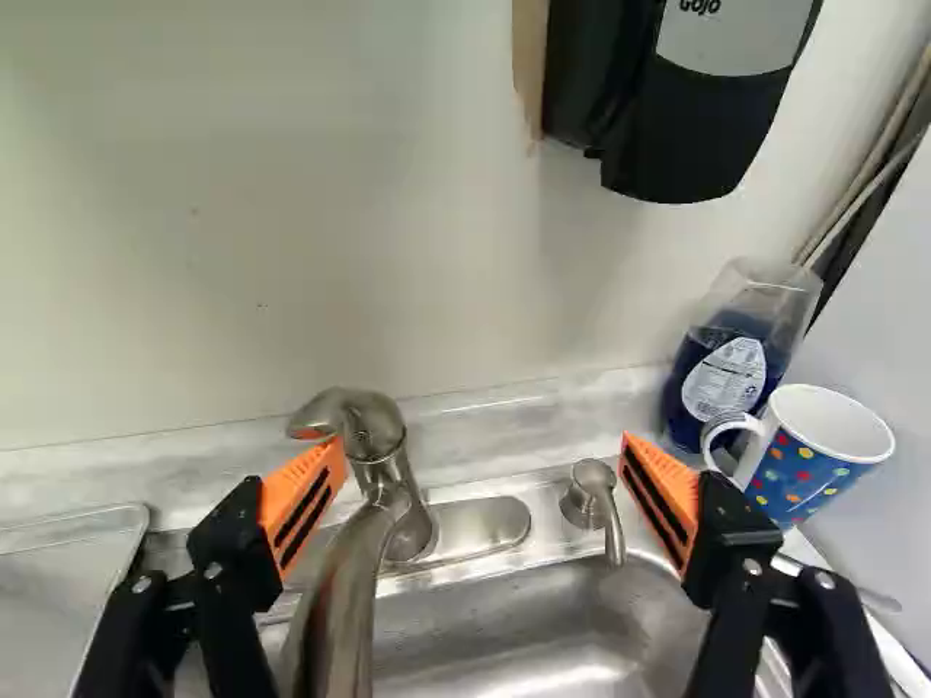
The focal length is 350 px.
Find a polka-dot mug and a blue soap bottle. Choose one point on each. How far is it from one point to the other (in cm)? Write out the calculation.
Polka-dot mug: pixel (816, 439), depth ≈ 28.8 cm
Blue soap bottle: pixel (751, 320), depth ≈ 30.3 cm
Gap across the image ≈ 11.2 cm
Depth gap = 30.3 − 28.8 = 1.5 cm
Straight-line distance = √(gap across the image² + depth gap²) = √(11.2² + 1.5²) = 11.3 cm
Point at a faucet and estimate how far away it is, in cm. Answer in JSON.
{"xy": [328, 646], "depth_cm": 12.7}
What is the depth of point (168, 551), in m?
0.350
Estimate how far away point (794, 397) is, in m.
0.314
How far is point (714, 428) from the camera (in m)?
0.319
